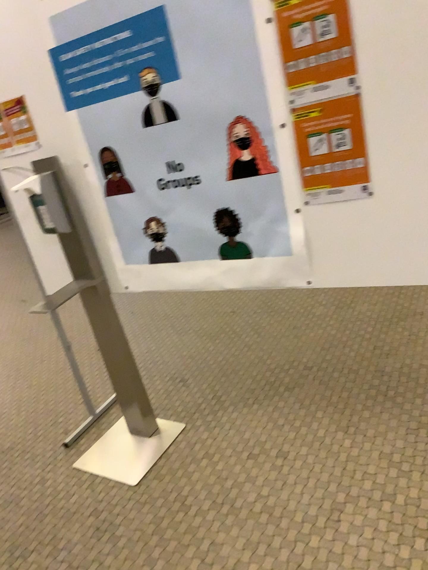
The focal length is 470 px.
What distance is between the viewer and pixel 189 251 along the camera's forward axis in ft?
5.79

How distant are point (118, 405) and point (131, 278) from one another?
2.55 ft

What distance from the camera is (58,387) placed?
302cm

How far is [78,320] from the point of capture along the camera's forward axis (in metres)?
3.95

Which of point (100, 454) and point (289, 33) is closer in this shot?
point (289, 33)

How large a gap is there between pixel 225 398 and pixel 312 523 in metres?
0.88

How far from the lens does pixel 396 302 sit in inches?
113

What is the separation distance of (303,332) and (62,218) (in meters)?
1.62

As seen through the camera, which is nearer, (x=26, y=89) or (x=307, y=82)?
(x=307, y=82)

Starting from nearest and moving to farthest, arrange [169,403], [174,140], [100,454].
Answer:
[174,140] → [100,454] → [169,403]

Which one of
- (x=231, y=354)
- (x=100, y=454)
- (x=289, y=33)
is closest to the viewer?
(x=289, y=33)

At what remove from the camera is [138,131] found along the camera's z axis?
1655 millimetres

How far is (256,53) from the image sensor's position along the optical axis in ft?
4.51

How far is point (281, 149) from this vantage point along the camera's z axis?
4.78 ft

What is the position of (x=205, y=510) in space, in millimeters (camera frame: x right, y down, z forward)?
(-30, 879, 1797)

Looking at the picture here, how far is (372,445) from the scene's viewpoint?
6.22 feet

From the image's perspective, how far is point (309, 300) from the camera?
329 cm

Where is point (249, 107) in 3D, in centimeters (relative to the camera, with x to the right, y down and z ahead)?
(11, -53, 145)

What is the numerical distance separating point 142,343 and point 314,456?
1662 mm

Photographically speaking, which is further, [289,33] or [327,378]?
[327,378]

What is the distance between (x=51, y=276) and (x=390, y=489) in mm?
1642

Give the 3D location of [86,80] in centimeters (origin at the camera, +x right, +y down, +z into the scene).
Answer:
(-44, -70, 167)

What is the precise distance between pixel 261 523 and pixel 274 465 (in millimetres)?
280
